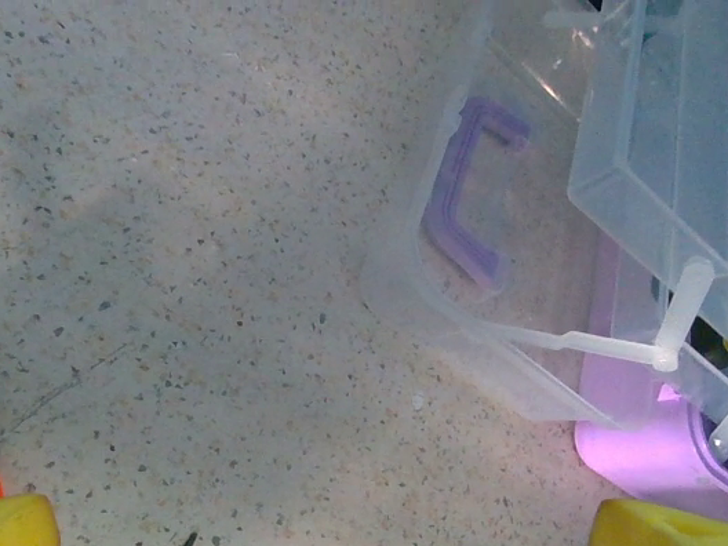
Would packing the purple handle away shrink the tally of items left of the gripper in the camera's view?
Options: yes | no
no
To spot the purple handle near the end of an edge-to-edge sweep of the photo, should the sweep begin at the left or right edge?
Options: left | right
left
